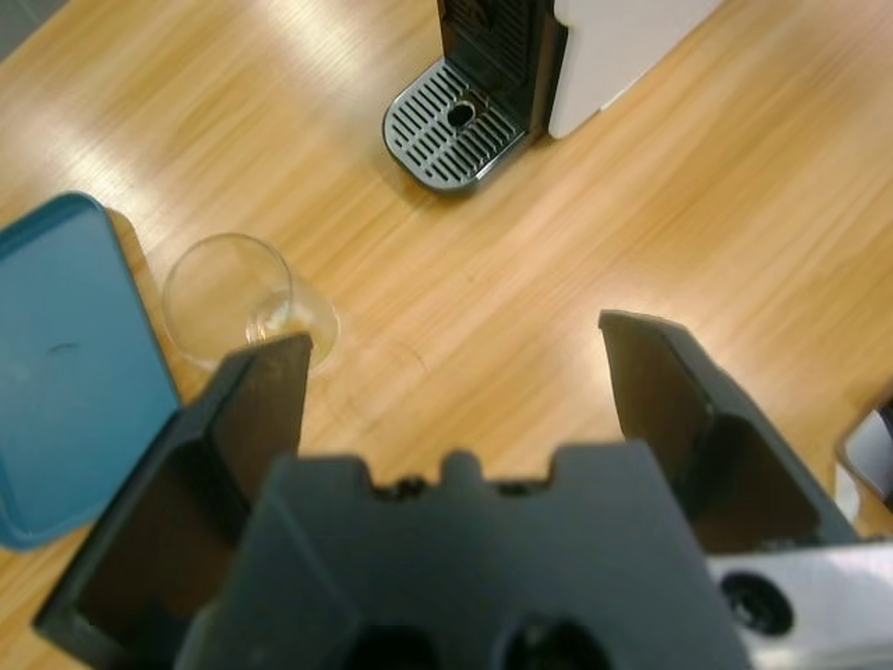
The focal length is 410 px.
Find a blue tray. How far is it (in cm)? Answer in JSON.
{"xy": [88, 394], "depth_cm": 29.4}
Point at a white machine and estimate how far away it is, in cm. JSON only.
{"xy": [528, 69], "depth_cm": 22.7}
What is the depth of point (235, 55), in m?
0.320
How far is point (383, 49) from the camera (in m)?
0.312
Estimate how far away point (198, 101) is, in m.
0.317
